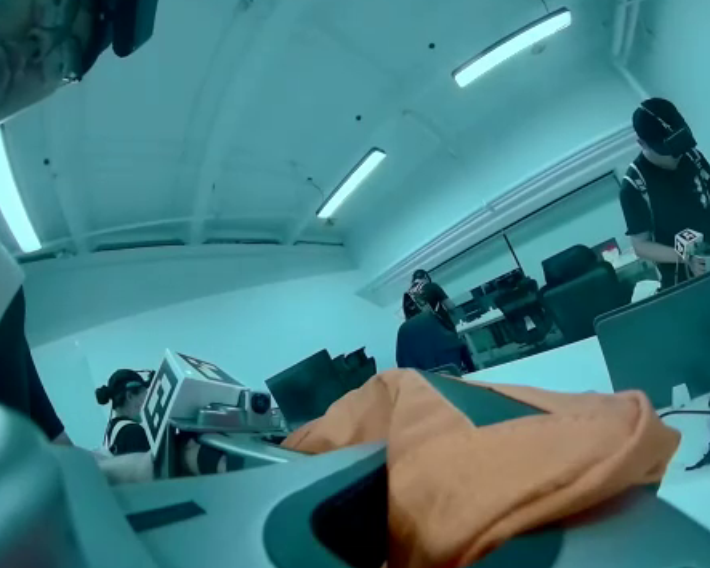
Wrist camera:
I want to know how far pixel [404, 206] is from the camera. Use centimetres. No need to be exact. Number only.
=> 368
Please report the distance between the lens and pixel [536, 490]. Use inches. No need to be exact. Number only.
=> 2
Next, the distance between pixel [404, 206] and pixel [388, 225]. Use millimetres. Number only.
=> 419
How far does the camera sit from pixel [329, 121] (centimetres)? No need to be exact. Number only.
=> 249
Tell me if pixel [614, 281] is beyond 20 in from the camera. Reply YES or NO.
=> YES
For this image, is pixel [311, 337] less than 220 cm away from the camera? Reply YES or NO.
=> NO
